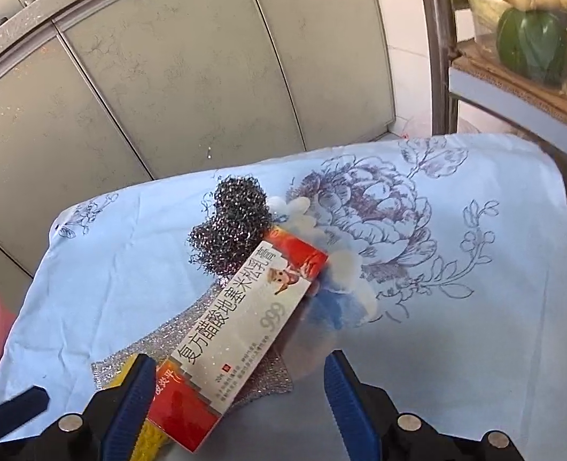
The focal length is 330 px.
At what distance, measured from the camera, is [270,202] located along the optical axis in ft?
0.879

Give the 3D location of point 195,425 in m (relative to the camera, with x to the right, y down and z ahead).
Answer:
(-0.039, 0.091, 0.130)

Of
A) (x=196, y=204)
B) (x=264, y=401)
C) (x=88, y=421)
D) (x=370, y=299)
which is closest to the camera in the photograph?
(x=88, y=421)

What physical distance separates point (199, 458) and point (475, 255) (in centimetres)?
21.5

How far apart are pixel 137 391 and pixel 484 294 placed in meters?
0.195

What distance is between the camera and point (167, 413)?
0.130 metres

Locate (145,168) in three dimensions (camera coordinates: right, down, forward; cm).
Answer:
(-30.7, -14.7, 68.9)

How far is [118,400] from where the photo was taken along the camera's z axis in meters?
0.077

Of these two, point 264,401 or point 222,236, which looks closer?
point 264,401

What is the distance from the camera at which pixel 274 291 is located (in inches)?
7.06

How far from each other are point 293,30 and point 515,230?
27.78 inches

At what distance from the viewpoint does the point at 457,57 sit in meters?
0.326

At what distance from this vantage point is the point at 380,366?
16.6 cm

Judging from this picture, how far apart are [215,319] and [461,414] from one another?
5.66 inches

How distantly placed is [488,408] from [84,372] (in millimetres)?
275

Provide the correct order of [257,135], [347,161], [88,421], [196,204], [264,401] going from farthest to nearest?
[257,135] > [196,204] > [347,161] > [264,401] > [88,421]

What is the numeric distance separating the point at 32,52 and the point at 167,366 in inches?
24.99

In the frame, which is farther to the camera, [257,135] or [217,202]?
[257,135]

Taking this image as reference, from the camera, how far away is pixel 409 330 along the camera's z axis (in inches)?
6.95

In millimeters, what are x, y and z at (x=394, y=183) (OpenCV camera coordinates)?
(86, -38, 244)

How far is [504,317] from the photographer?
0.162 m

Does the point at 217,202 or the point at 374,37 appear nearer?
the point at 217,202

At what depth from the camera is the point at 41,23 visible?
0.394 metres
